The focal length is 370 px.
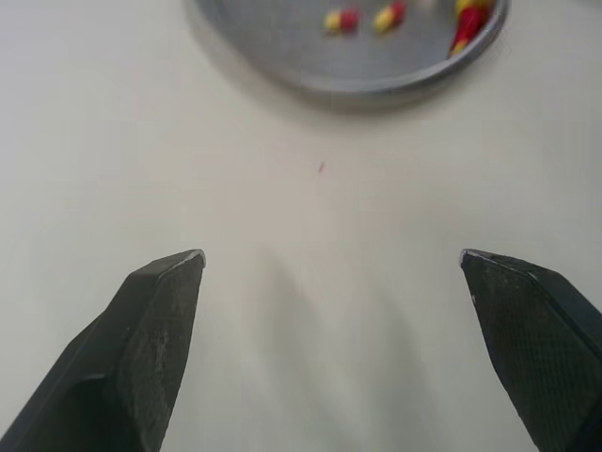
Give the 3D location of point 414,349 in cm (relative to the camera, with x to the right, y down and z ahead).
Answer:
(4.2, 4.6, 13.7)

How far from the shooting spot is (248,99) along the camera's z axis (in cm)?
18.5

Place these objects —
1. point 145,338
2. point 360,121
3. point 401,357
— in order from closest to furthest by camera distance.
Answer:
1. point 145,338
2. point 401,357
3. point 360,121

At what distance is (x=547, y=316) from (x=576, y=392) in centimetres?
1.3

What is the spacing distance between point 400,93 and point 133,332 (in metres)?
0.140

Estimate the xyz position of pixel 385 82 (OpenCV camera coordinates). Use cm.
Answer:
(3.6, -6.0, 15.4)

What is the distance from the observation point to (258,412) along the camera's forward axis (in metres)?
0.136

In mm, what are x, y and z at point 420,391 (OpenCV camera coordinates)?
(43, 58, 131)

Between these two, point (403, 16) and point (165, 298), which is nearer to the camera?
point (165, 298)

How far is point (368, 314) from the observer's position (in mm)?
145

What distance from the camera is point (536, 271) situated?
76 millimetres

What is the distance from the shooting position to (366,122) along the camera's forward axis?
0.175m

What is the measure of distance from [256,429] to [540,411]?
0.097 metres

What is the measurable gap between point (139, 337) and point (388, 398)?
0.334 ft

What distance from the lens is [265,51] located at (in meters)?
0.187

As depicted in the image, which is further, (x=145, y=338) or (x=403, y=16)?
(x=403, y=16)

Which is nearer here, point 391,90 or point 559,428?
point 559,428

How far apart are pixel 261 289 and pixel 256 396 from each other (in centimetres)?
4.0

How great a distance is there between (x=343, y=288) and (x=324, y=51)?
0.118 metres

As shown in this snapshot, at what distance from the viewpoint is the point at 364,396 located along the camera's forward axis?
135 mm

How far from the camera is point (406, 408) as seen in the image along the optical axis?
13.0cm

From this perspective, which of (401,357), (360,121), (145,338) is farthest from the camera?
(360,121)

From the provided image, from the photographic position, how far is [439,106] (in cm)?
17.4
